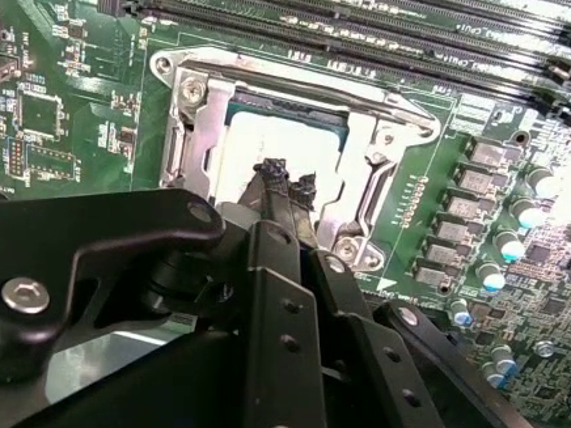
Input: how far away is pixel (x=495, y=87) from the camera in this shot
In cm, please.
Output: around 17.7 cm
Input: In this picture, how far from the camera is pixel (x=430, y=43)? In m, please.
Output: around 0.172 m
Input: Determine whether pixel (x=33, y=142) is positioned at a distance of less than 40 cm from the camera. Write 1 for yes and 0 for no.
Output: 1
